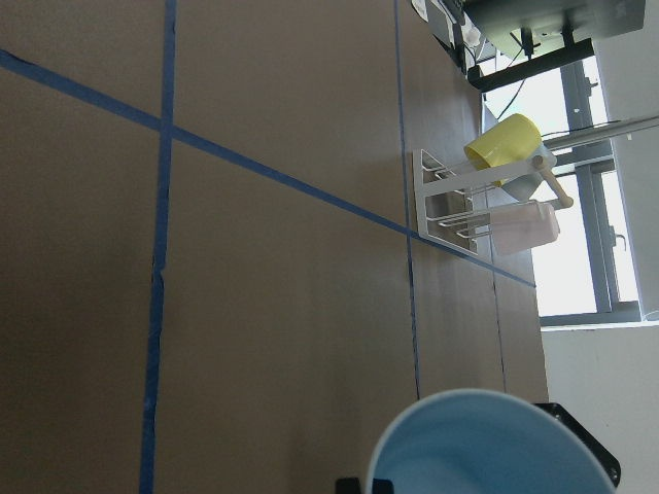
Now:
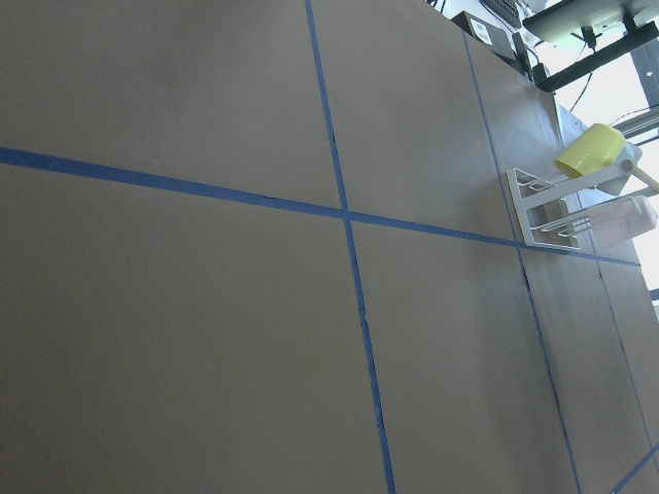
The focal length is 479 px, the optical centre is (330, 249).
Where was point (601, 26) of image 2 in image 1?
[541, 33]
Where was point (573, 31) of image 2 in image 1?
[512, 30]
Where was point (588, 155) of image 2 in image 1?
[501, 146]
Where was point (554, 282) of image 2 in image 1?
[443, 284]
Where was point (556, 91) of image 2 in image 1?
[486, 93]
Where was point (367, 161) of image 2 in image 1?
[221, 73]
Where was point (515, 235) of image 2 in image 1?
[408, 222]
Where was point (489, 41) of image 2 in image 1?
[426, 17]
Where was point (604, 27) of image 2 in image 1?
[544, 35]
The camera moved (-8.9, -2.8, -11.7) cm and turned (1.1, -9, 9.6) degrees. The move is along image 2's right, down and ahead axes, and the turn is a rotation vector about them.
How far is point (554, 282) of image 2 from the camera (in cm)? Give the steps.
Match in image 1: (443, 284)
Lens distortion: small
Without the rotation = (443, 284) rotated by (-1.1, 9, -9.6) degrees = (531, 268)
Shift in x = 531 - 554 = -23 px
Pixels from centre = 531 - 330 = 201 px
Depth = (focal length * move right - pixels from centre * move ahead) / shift = (479 * (-8.9) - 201 * (-11.7)) / (-23) = (-4263.1 - (-2351.7)) / (-23) = -1911.4 / (-23) = 83.1 cm
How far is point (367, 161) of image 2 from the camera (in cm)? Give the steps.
Match in image 1: (221, 73)
Lens distortion: small
Without the rotation = (221, 73) rotated by (-1.1, 9, -9.6) degrees = (272, 102)
Shift in x = 272 - 367 = -95 px
Pixels from centre = 272 - 330 = -58 px
Depth = (focal length * move right - pixels from centre * move ahead) / shift = (479 * (-8.9) - (-58) * (-11.7)) / (-95) = (-4263.1 - 678.6) / (-95) = -4941.7 / (-95) = 52.0 cm
